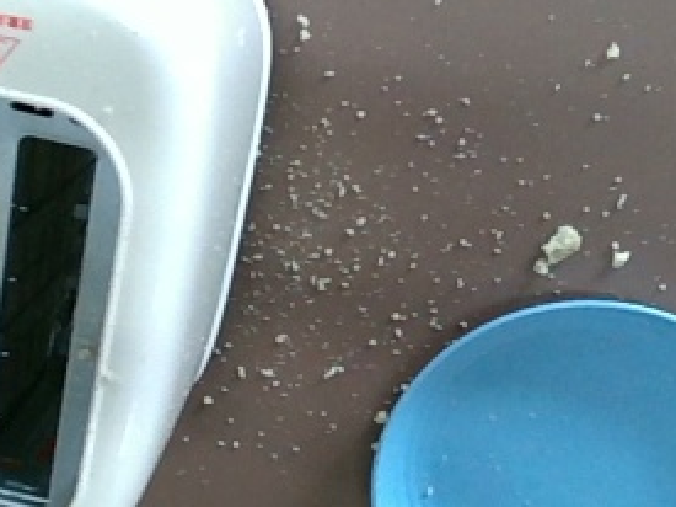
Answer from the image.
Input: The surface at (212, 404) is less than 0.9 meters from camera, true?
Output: yep
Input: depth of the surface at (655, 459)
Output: Roughly 0.478 meters.
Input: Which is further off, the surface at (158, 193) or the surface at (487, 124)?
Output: Farther: the surface at (487, 124)
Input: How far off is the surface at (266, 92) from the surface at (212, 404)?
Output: approx 0.165 meters
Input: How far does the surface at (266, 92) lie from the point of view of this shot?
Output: Around 0.417 meters.
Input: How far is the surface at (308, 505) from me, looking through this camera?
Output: 0.500 meters from the camera.
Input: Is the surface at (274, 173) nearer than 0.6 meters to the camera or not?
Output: yep
